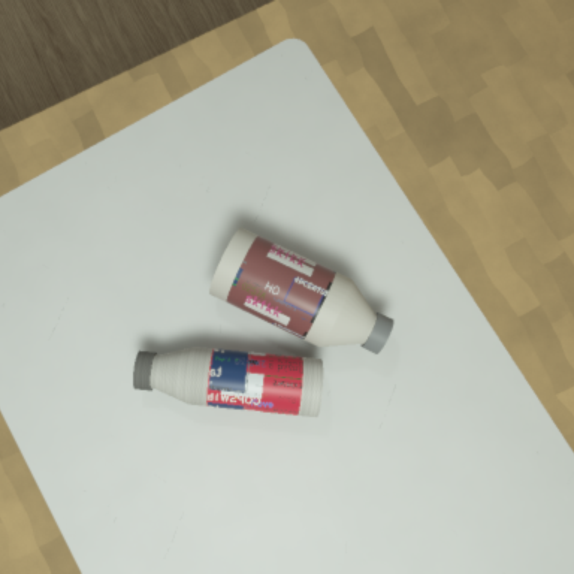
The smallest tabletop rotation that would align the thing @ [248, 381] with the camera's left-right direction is 5°.
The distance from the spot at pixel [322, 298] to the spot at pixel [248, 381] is 8.2 cm.
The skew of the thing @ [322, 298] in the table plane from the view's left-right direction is 25°.
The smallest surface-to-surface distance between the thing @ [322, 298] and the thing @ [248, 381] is 0.9 cm.
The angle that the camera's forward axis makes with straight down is 9°.
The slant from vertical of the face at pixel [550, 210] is 90°.
